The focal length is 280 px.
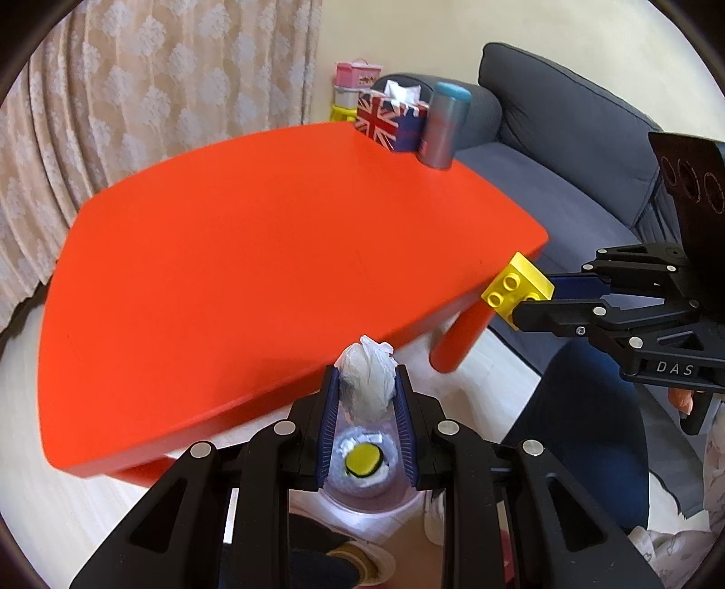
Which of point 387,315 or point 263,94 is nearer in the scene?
point 387,315

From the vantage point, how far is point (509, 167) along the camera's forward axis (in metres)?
0.651

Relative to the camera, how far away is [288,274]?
25.5cm

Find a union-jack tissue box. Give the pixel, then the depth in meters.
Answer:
(390, 120), 0.430 meters

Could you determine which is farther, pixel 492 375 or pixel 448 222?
pixel 492 375

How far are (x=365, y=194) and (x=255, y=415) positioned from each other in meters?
0.300

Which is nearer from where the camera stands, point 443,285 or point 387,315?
point 387,315

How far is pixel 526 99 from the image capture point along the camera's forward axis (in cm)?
66.1

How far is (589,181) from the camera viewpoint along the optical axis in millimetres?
687

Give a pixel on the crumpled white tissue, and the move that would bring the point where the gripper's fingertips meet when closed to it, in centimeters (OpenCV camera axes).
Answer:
(367, 385), offset (0.1, -0.3, -2.2)

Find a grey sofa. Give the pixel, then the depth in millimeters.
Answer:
(567,150), 676 millimeters

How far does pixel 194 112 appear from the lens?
2.591 feet

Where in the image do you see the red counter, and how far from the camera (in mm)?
[254,254], 265 mm

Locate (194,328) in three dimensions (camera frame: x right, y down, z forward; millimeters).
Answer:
(-147, 18, 206)

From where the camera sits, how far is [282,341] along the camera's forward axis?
0.695 feet

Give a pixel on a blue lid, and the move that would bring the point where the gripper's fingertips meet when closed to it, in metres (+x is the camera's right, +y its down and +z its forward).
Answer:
(453, 91), offset (0.139, -0.377, 0.199)

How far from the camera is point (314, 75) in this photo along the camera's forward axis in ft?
3.593

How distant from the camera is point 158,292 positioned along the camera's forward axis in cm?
22.2

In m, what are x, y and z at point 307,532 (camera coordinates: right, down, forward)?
(-0.116, 0.446, 0.410)

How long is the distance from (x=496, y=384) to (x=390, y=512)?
534 millimetres

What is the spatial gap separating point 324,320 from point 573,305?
0.599ft

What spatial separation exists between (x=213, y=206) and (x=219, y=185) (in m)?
0.061
